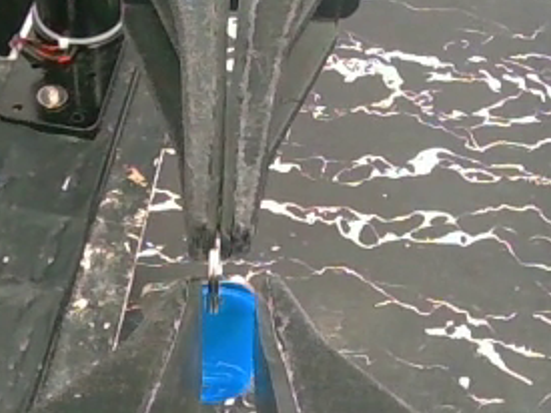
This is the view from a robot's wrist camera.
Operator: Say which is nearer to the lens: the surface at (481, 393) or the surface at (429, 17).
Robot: the surface at (481, 393)
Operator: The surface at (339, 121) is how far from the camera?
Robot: about 55.1 cm
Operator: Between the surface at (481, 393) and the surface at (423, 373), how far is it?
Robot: about 3.3 cm
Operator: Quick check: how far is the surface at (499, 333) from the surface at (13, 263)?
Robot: about 28.8 cm
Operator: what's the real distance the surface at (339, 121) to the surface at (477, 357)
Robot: about 18.7 cm
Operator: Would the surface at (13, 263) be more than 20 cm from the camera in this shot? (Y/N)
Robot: Y
